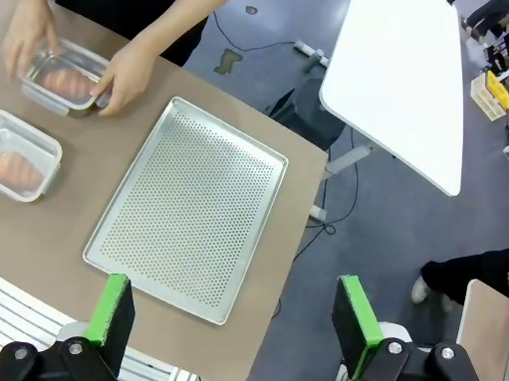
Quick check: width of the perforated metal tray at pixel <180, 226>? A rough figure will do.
31 cm
